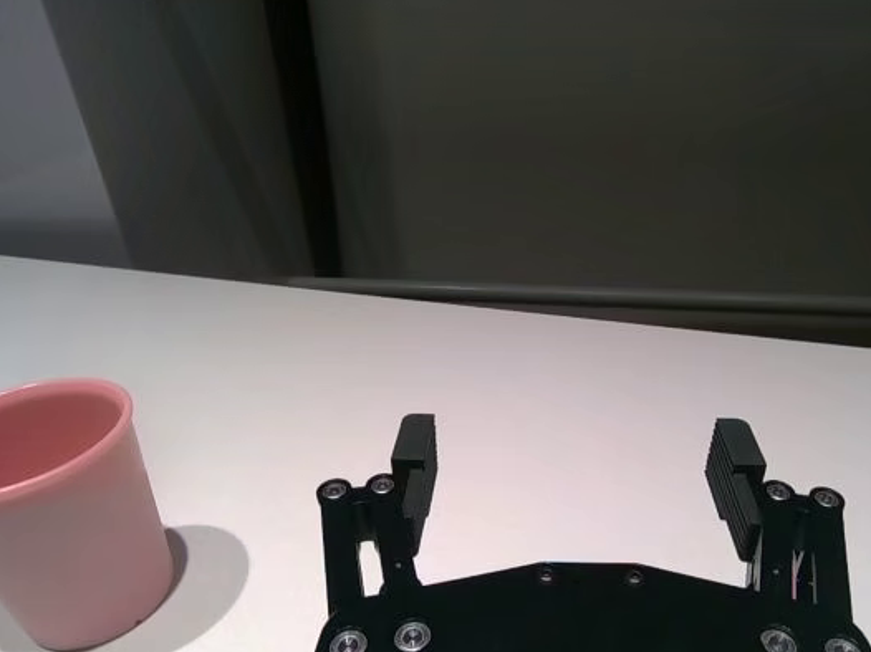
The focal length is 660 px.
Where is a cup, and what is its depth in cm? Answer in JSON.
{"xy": [83, 550], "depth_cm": 21.9}
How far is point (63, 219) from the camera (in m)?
0.61
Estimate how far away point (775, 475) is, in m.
0.32
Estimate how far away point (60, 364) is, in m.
0.41
